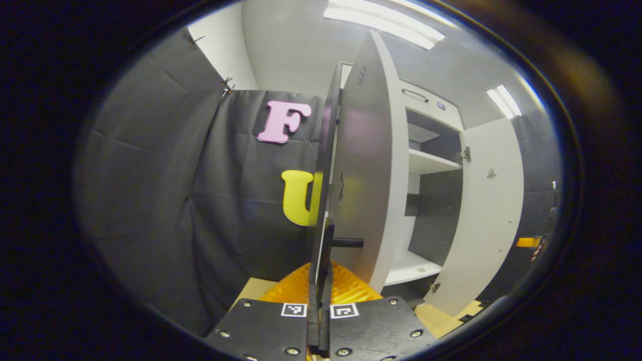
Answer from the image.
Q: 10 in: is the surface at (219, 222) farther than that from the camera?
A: yes
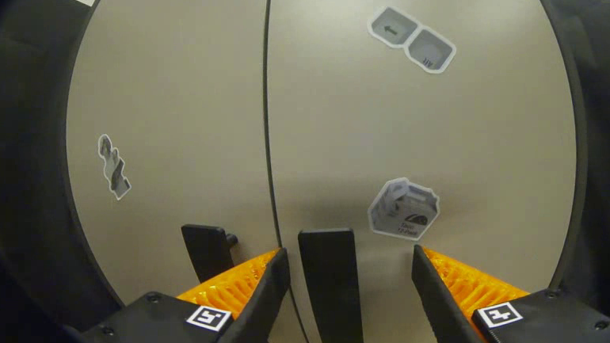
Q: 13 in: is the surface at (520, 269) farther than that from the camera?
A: no
